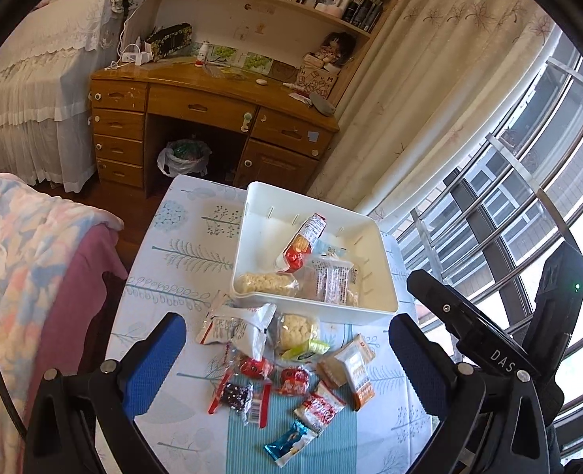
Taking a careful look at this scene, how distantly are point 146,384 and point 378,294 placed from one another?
481 millimetres

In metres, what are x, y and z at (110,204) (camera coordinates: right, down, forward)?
(-0.981, -0.187, 1.050)

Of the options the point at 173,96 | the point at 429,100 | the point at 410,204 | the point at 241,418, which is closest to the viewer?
the point at 241,418

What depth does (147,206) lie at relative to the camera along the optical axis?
1.151 m

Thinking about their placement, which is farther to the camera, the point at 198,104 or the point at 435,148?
the point at 198,104

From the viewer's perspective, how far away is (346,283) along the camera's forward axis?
0.438 metres

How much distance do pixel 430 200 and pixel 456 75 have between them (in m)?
0.459

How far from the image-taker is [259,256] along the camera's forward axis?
1.570 feet

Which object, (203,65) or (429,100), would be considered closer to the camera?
(429,100)

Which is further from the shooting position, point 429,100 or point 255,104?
point 255,104

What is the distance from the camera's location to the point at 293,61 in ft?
3.634

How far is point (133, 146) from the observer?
0.938 metres

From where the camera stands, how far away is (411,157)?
0.489 meters

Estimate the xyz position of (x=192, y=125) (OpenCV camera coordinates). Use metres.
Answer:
(-0.583, -0.672, 1.251)

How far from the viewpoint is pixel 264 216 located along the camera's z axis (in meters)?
0.544

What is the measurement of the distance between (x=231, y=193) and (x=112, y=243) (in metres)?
0.409

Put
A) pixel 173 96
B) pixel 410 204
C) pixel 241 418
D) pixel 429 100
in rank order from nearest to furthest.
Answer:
pixel 241 418 → pixel 429 100 → pixel 410 204 → pixel 173 96

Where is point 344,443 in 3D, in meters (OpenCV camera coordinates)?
(0.096, 0.355, 0.300)

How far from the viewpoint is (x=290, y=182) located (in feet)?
3.748

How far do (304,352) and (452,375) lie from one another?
0.307m

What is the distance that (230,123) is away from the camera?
0.903 m

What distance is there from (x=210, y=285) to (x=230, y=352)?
0.128 metres

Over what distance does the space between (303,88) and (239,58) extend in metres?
0.425
